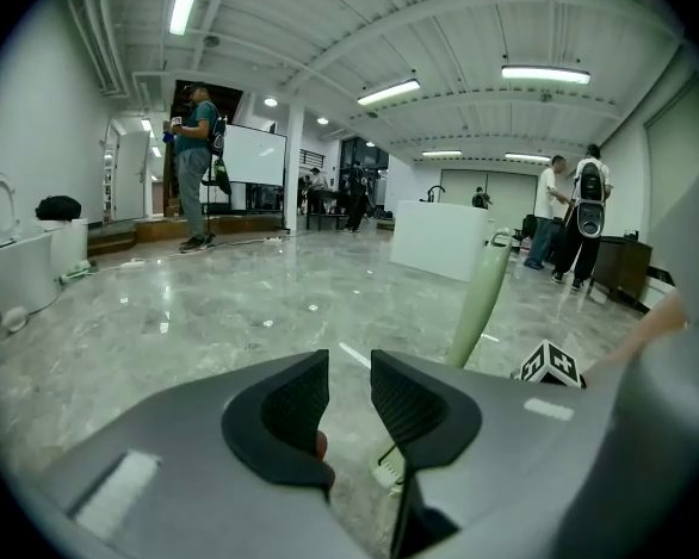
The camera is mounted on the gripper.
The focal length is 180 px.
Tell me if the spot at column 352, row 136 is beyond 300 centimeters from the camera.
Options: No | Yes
Yes
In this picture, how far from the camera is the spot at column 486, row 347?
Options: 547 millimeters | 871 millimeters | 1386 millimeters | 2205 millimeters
547 millimeters
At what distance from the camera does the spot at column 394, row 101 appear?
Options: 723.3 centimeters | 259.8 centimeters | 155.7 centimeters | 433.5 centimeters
259.8 centimeters
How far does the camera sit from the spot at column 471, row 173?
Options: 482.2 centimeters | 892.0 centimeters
482.2 centimeters
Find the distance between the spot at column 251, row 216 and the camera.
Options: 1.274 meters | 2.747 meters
2.747 meters
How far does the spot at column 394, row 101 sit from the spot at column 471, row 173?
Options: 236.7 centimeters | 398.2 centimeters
398.2 centimeters
